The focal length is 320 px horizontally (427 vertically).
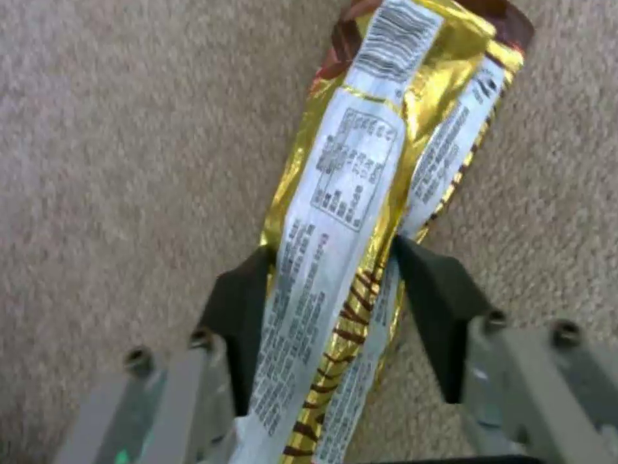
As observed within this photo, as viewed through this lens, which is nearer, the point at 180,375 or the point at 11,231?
the point at 180,375

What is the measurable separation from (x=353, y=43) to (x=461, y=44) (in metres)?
0.042

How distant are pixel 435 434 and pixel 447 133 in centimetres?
8.9

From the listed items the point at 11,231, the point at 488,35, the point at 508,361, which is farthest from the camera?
the point at 11,231

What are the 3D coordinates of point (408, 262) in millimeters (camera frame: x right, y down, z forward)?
(34, 8, 110)

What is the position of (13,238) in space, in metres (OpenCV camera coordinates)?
(-0.134, 0.002, 0.144)

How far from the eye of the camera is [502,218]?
0.424 ft

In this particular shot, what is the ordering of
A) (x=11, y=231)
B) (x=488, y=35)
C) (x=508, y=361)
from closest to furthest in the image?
(x=508, y=361) < (x=488, y=35) < (x=11, y=231)

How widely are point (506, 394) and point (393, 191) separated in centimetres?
6.3

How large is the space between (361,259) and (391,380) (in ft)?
0.142

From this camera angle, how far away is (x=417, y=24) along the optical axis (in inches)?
4.85

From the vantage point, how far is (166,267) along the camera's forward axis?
138mm

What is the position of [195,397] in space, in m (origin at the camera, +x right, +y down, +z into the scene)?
(-0.023, 0.025, 0.064)

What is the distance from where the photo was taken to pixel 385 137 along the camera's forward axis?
0.118 meters

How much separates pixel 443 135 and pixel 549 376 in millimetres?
77

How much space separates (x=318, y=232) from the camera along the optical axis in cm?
11.9

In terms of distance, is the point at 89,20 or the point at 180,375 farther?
the point at 89,20

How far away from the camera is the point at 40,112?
145 millimetres

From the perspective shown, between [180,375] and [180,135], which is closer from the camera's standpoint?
[180,375]

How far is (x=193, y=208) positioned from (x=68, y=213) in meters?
0.058

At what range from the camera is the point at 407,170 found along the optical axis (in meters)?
0.119

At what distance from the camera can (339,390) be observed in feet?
0.400

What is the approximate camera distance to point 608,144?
127 mm
